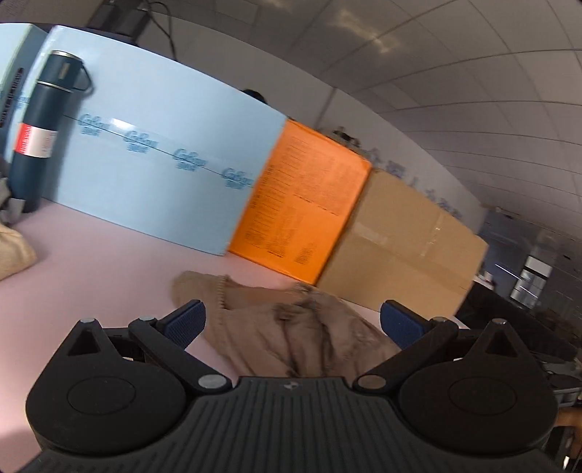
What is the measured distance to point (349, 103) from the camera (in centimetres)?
393.7

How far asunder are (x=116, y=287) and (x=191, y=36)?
4.356 metres

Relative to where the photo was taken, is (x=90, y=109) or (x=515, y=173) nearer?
(x=90, y=109)

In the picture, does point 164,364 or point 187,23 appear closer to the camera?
point 164,364

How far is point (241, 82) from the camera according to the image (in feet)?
11.522

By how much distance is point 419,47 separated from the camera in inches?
74.13

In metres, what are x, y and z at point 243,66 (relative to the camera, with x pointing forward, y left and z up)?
(3.434, 0.717, 2.532)

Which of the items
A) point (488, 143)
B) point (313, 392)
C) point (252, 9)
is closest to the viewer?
point (313, 392)

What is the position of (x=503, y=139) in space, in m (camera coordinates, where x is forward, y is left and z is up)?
(2.444, -2.612, 1.213)

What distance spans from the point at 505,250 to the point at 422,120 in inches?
156.05

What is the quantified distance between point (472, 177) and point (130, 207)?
543.6 cm

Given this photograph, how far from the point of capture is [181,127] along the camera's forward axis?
0.373 meters

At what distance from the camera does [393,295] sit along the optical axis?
0.593m

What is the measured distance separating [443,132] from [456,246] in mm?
3717

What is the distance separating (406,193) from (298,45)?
11.122ft

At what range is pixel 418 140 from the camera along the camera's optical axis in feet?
13.913

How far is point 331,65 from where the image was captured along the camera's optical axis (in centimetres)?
313.4

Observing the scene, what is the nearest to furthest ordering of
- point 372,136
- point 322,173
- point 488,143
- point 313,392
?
point 313,392 → point 322,173 → point 488,143 → point 372,136

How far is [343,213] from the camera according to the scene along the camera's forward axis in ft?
1.784

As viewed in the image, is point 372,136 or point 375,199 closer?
point 375,199

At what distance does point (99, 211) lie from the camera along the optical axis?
1.181 feet

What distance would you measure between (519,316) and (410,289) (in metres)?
1.486

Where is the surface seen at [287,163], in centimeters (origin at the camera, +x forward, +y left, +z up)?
(51.1, 0.8, 14.1)
